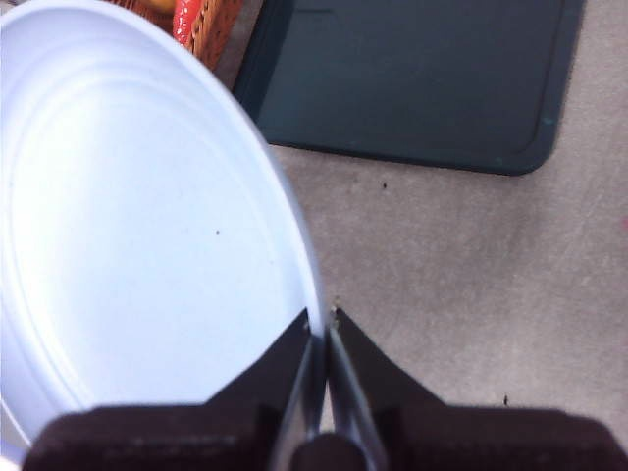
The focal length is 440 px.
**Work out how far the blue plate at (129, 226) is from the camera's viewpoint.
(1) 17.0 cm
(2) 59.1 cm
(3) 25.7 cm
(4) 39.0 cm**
(1) 17.0 cm

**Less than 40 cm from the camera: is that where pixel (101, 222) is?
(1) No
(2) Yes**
(2) Yes

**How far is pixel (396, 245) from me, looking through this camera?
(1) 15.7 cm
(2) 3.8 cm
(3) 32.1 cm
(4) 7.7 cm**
(3) 32.1 cm

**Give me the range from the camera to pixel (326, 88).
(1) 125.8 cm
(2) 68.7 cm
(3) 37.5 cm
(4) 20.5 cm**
(3) 37.5 cm

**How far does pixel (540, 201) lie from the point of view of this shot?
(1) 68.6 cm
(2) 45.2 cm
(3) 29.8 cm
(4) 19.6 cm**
(3) 29.8 cm

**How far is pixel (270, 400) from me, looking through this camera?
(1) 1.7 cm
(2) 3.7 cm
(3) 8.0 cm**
(3) 8.0 cm

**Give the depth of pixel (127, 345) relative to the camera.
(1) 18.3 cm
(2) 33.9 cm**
(1) 18.3 cm

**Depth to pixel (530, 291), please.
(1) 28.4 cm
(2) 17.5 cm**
(1) 28.4 cm

